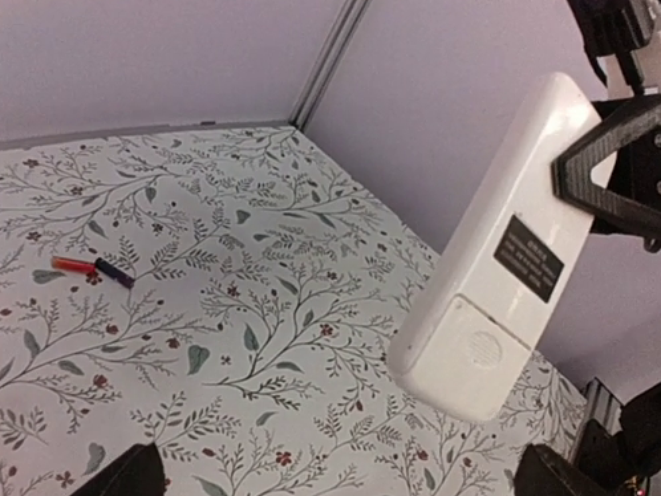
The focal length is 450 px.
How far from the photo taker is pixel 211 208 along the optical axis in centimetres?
54.1

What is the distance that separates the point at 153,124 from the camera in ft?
2.135

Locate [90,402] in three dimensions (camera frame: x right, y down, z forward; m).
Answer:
(-0.183, 0.118, 0.301)

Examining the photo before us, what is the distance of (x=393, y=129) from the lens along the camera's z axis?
779 millimetres

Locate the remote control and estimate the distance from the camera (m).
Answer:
(501, 264), 0.143 m

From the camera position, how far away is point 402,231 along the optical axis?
2.340ft

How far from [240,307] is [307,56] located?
53.6 centimetres

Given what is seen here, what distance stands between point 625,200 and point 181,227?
443 mm

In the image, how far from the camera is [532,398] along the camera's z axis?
538mm

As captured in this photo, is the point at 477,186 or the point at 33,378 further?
the point at 477,186

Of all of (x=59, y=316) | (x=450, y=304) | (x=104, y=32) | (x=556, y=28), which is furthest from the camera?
(x=556, y=28)

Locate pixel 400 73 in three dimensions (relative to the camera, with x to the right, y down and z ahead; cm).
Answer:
(12.1, -30.6, 74.8)

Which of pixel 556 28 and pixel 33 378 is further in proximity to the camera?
pixel 556 28

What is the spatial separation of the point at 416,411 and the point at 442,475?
0.074 metres

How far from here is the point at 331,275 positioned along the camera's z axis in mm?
550

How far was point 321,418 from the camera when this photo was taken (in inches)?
15.30

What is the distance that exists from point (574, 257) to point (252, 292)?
359mm

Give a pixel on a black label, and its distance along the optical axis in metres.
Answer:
(532, 257), 0.149 metres

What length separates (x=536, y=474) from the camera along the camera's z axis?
3.30 inches
